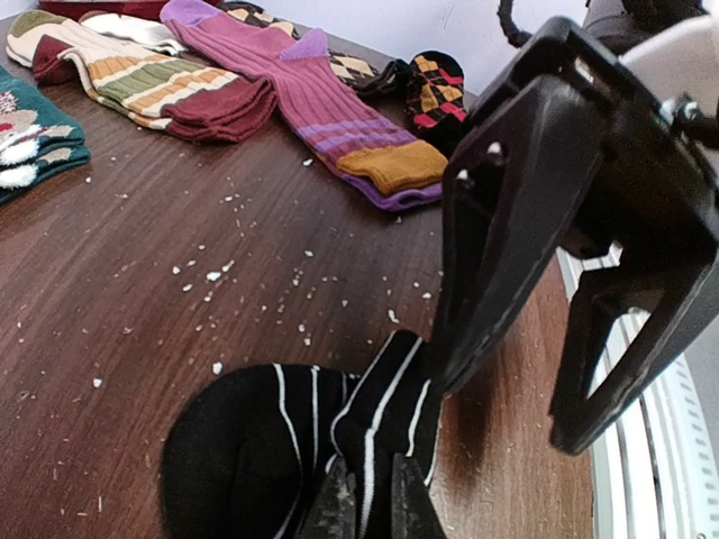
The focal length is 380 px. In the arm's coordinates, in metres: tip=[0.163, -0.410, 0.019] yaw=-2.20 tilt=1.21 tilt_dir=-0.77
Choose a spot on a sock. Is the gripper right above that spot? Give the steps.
Sock: at (188, 100)
Going straight down, the gripper lands at: (352, 486)
Error right in the image: about -0.121 m
Error up in the image: about 0.192 m
Image right, in the arm's axes = (cos(yaw), sin(yaw)) = (cos(-2.20), sin(-2.20)) = (-0.589, -0.808)
Image up, in the arm's axes = (-sin(yaw), cos(yaw)) = (0.808, -0.589)
Move = error right * image right + error up * image up = -0.121 * (-0.589, -0.808) + 0.192 * (0.808, -0.589) = (0.226, -0.015) m
Target = tip + move = (0.163, -0.410) + (0.226, -0.015) = (0.389, -0.425) m
Distance to move = sqrt(0.226^2 + (-0.015)^2) = 0.226 m
Lined up (within 0.02 m)? 0.226 >= 0.02, so no
